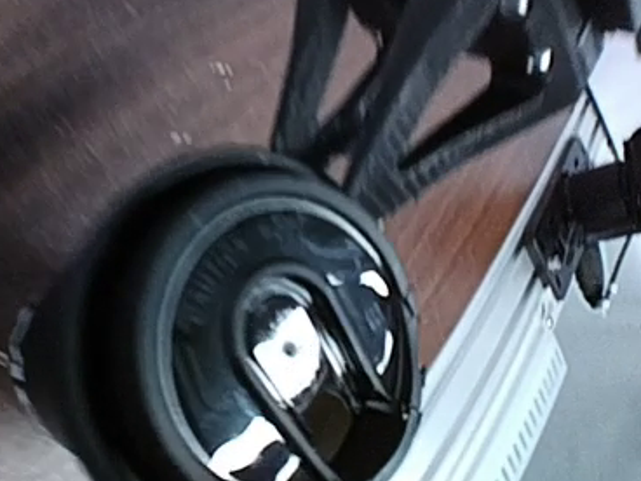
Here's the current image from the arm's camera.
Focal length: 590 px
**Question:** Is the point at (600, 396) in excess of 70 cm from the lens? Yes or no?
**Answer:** no

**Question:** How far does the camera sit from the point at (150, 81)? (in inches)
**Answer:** approximately 9.8 in

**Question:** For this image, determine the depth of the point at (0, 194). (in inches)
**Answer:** approximately 7.6 in

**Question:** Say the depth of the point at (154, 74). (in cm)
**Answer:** approximately 25.1 cm

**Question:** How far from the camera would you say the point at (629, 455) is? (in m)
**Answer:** approximately 0.537 m

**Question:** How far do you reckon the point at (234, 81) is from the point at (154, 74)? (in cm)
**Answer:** approximately 4.5 cm

